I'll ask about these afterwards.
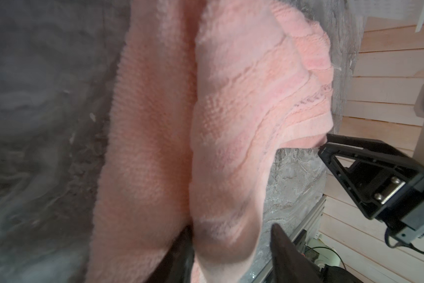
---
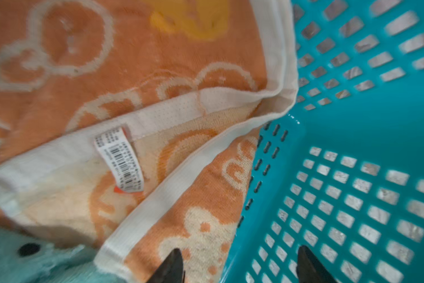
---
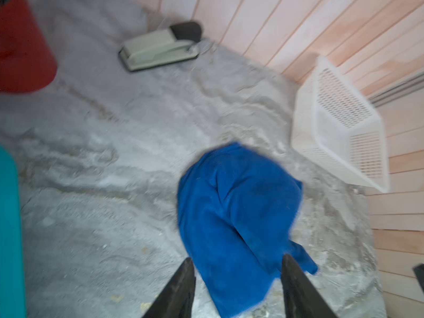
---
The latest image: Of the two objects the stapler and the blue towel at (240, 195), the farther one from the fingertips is the stapler.
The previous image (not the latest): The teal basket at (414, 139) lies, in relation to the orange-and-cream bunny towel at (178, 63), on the right side of it in the image.
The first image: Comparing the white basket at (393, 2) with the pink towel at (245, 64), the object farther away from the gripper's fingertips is the white basket.
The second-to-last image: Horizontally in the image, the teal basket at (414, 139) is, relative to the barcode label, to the right.
